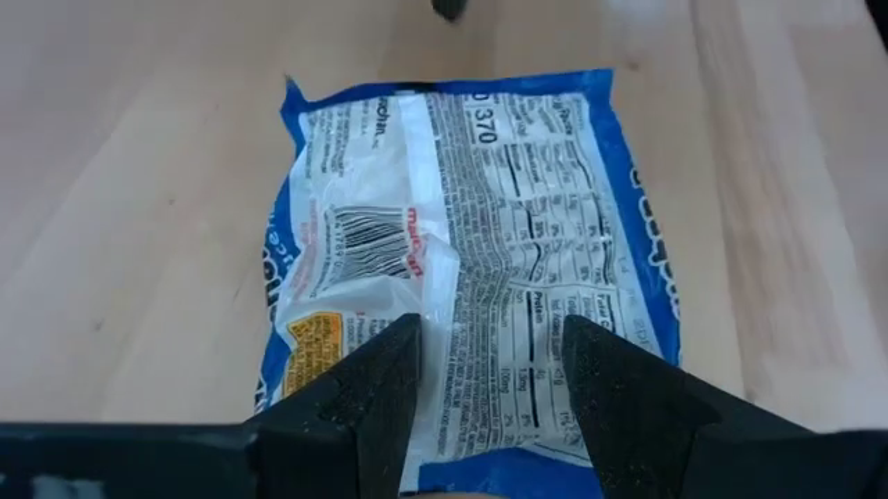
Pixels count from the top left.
Estimate the sideways and vertical offset of the blue packet at [472, 264] from the gripper's line of sight.
left by 0.4 cm, up by 1.1 cm
If the hand keeps moving straight where it points, how far until the fingertips are level with the blue packet at [472, 264]?
1.8 cm
